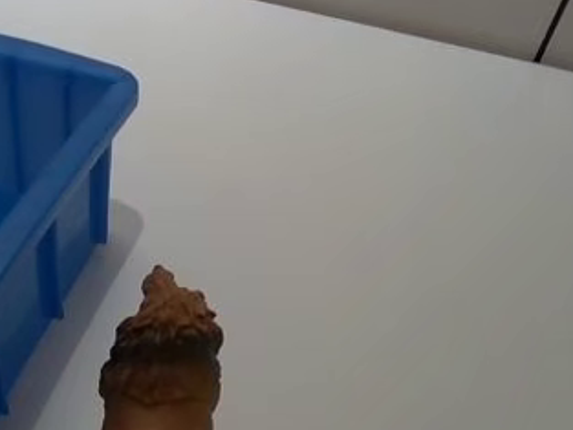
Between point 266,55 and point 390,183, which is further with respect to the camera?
point 266,55

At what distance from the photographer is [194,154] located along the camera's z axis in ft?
1.218

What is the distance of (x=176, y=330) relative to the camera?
0.192 metres

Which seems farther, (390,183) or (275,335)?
(390,183)

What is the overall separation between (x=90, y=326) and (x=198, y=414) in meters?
0.098

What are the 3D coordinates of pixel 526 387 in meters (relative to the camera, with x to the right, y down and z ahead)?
(0.096, 0.070, 0.298)

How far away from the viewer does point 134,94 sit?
0.889ft

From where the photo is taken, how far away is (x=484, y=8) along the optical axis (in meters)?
0.514

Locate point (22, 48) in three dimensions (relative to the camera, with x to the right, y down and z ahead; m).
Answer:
(-0.103, -0.065, 0.280)

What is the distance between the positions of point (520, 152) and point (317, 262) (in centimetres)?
16.0

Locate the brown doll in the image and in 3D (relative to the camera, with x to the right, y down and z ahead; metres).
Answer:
(156,418), at (-0.034, 0.053, 0.183)

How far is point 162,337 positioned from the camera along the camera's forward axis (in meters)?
0.191

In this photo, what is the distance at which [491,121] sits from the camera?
1.455 feet

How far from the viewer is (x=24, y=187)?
31.2 centimetres

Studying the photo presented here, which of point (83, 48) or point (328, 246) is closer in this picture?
point (328, 246)

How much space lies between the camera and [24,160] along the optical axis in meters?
0.303

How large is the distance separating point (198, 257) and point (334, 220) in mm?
73

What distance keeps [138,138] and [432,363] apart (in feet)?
0.608
